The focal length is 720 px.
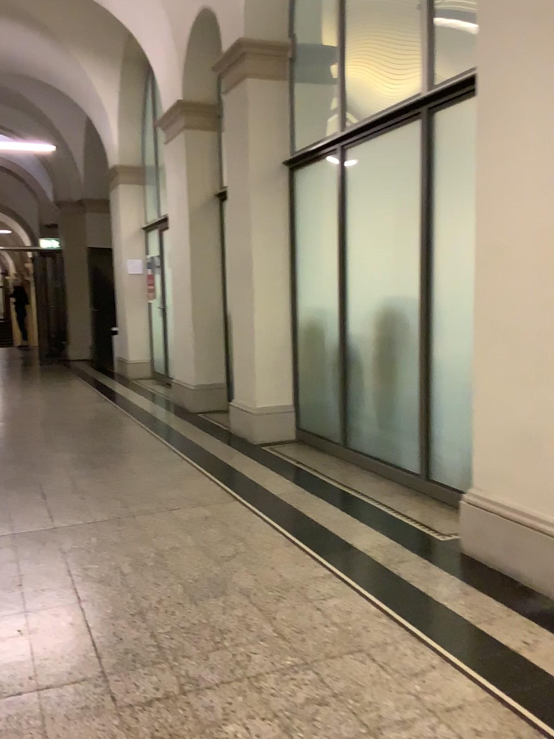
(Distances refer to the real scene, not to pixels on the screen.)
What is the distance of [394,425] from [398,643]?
2109mm

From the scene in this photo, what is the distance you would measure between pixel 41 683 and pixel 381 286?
2995 mm

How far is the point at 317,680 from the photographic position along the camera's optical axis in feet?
7.13

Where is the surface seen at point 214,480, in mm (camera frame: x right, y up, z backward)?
(-387, -689, -4487)

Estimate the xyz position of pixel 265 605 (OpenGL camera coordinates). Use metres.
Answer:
(-0.04, -0.89, -2.71)

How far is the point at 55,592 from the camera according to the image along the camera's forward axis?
2873 mm

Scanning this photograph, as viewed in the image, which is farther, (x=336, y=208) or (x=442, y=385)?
(x=336, y=208)

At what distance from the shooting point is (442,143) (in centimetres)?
377

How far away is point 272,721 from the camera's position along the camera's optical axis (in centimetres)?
197

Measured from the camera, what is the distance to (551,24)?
2625 millimetres

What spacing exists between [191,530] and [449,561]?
1.26 meters

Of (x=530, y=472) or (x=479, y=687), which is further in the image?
(x=530, y=472)

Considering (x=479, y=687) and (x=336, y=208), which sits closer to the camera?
(x=479, y=687)

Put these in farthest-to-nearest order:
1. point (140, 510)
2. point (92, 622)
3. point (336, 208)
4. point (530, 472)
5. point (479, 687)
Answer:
point (336, 208)
point (140, 510)
point (530, 472)
point (92, 622)
point (479, 687)

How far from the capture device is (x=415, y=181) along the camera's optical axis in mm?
3989

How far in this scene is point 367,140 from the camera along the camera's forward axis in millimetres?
4494

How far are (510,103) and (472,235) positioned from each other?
593 mm

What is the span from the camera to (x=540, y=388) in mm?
2742

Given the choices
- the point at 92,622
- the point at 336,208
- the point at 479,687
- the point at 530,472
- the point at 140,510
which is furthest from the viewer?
the point at 336,208

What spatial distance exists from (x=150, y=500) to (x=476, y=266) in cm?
223

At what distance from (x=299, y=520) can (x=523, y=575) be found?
1.21 m

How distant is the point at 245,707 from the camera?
6.68ft

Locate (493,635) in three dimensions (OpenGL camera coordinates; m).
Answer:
(0.73, -0.90, -2.43)
